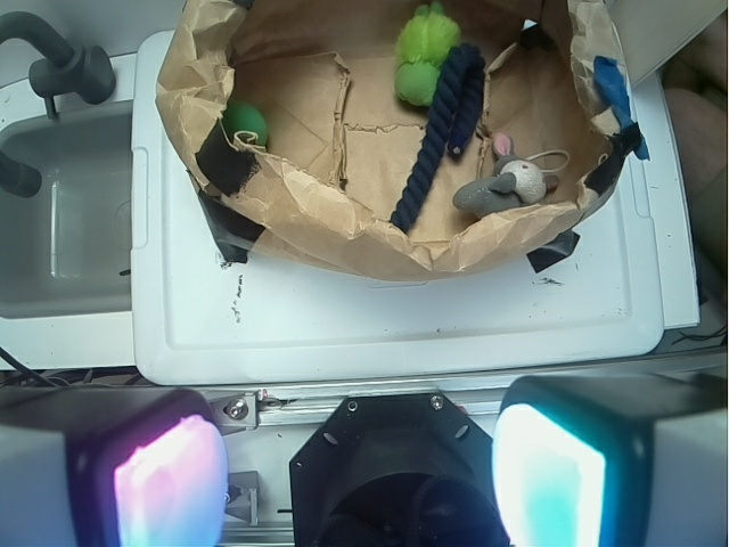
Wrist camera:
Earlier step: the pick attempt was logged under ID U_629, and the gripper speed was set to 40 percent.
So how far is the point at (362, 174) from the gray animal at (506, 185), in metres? Roughly 0.104 m in a straight line.
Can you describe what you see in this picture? I see an open brown paper container holding a few toys on a white surface, with a grey sink to the left and my gripper's glowing fingers at the bottom.
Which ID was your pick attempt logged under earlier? U_629
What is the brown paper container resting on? The brown paper container is on a white plastic lid or tray.
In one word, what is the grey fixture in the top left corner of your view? Faucet
